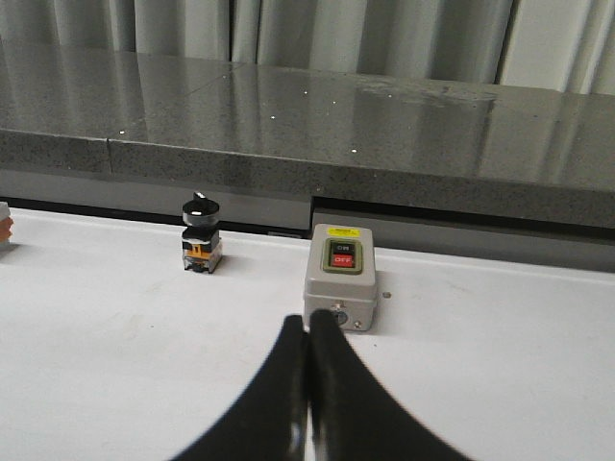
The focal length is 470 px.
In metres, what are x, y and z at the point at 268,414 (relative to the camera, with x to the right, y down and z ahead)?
(-0.005, 0.029, 0.071)

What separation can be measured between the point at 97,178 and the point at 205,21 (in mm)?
609

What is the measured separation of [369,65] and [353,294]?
804 millimetres

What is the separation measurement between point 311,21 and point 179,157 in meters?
0.68

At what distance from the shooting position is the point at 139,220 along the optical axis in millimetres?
556

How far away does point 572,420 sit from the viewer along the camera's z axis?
329mm

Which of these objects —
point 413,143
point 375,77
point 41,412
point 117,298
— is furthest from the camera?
point 375,77

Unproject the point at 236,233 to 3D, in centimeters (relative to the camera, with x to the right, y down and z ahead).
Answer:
(-7.7, 1.7, 53.8)

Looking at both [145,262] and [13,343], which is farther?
[145,262]

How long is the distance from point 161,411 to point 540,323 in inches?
12.86

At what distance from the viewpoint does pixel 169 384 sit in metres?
0.34

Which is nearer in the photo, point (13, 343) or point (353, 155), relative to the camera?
point (13, 343)

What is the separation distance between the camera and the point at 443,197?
1.597ft

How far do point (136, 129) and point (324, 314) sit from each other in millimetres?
493

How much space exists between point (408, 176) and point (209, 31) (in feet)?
2.36

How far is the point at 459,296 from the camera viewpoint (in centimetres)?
45.6

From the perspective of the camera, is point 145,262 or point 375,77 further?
point 375,77

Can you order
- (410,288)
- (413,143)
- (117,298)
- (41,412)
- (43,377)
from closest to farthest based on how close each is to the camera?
(41,412)
(43,377)
(117,298)
(410,288)
(413,143)

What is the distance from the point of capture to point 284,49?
105.5cm

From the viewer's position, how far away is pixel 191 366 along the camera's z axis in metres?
0.35

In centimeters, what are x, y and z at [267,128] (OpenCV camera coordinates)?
(-4.7, -11.5, 59.6)

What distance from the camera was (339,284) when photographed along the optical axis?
375 mm

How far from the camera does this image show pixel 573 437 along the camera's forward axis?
31.5 cm
